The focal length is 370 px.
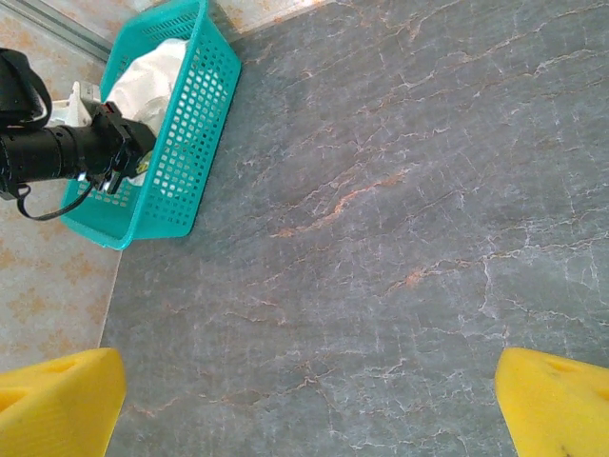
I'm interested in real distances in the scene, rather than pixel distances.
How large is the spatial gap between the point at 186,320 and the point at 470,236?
38.3cm

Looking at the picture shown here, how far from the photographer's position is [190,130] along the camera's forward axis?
1.646 feet

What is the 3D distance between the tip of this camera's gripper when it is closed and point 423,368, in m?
0.254

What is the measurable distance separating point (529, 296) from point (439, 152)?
0.481 ft

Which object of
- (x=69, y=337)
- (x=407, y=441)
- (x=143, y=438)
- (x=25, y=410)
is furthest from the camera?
(x=69, y=337)

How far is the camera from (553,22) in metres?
0.312

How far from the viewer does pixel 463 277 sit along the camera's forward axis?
1.014 feet

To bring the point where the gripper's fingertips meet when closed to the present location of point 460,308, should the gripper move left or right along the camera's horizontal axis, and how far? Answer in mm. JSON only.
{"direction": "right", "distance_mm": 125}

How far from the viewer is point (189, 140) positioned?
0.504m

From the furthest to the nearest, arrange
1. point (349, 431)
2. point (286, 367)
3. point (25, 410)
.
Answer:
point (286, 367)
point (349, 431)
point (25, 410)

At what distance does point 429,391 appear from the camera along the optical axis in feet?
1.000

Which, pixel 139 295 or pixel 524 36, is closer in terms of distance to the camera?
pixel 524 36

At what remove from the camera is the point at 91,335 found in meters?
0.708

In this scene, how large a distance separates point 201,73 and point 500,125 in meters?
0.376

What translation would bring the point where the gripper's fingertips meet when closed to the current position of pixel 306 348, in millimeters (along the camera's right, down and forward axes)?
(-2, 93, 292)

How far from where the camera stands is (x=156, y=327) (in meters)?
0.550

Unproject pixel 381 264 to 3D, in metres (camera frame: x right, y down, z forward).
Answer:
(0.070, 0.037, 0.357)

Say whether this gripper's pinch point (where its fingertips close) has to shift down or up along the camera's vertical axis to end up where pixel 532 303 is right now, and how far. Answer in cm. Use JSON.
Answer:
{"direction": "down", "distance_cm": 2.3}

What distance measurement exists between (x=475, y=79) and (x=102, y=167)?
16.31 inches

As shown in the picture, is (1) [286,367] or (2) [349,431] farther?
(1) [286,367]

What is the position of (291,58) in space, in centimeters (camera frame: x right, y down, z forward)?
(-2.3, -22.7, 50.4)

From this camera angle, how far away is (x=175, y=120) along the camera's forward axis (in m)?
0.476

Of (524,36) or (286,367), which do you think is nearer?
(524,36)

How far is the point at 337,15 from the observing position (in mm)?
469

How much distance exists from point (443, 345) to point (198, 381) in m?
0.317

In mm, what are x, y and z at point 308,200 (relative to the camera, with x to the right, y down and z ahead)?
(0, -29, 429)

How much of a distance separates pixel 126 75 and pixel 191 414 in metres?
0.506
